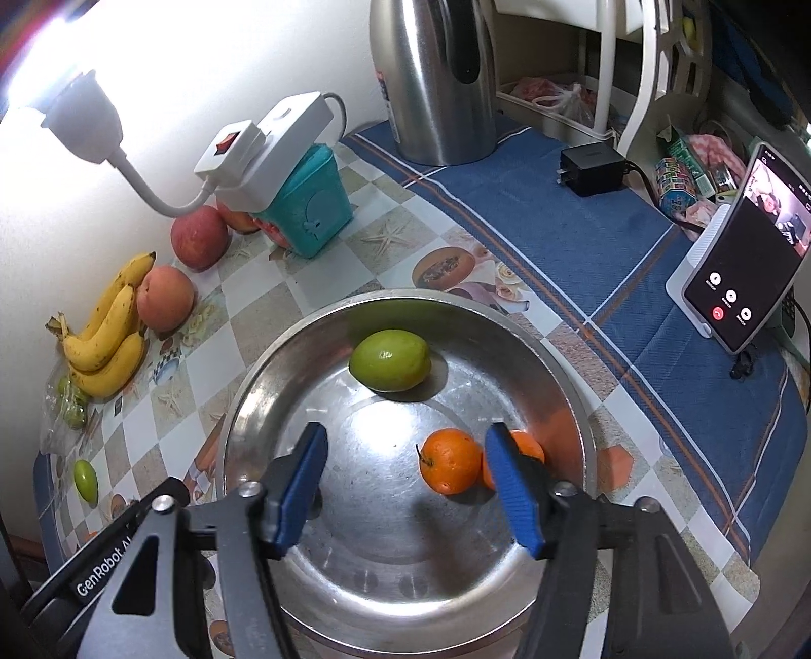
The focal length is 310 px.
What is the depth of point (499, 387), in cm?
19.3
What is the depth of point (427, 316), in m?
0.201
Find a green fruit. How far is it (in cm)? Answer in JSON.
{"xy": [390, 360], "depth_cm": 18.4}
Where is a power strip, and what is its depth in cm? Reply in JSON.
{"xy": [274, 156], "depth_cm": 17.8}
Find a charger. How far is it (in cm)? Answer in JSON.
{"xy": [590, 168], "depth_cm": 22.1}
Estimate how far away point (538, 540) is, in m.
0.059
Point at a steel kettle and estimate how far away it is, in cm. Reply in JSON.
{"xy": [435, 81], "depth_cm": 22.1}
